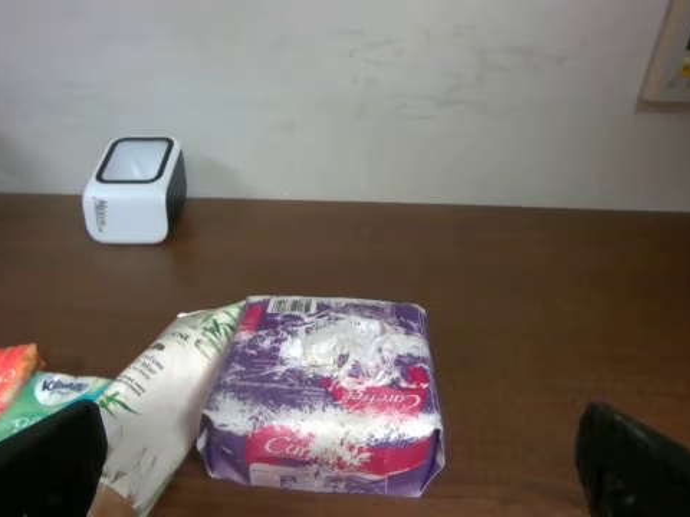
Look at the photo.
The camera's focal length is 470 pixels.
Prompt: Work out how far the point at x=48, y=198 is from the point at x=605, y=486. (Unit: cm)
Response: 71.2

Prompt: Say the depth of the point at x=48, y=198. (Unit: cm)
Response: 62.1

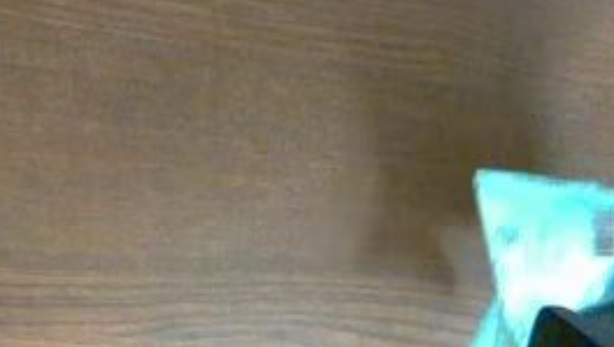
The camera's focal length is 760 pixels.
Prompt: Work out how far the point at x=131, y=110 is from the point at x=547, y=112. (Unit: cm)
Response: 27.2

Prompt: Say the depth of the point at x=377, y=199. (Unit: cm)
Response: 48.4

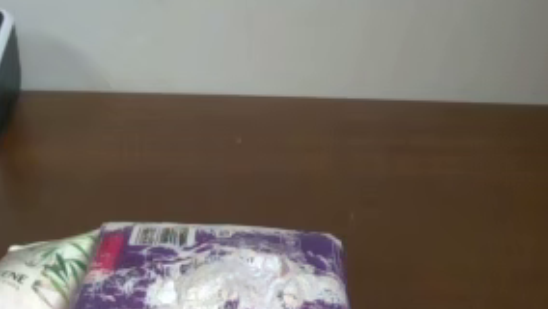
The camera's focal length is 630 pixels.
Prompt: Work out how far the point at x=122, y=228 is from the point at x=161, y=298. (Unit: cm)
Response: 6.4

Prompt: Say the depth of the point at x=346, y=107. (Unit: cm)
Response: 62.2

